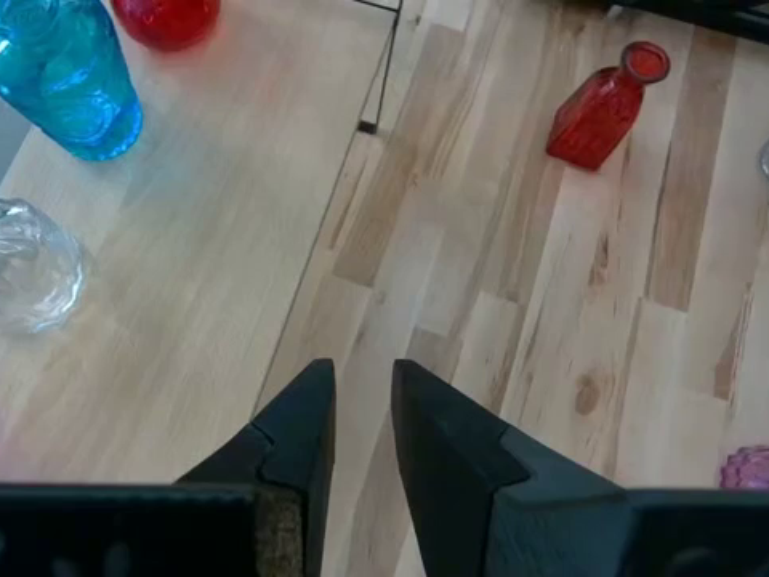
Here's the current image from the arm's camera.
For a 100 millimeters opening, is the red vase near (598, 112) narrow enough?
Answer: Yes.
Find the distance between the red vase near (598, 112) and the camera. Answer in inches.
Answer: Around 17.0 inches.
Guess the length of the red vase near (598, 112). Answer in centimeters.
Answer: Around 11.5 centimeters.
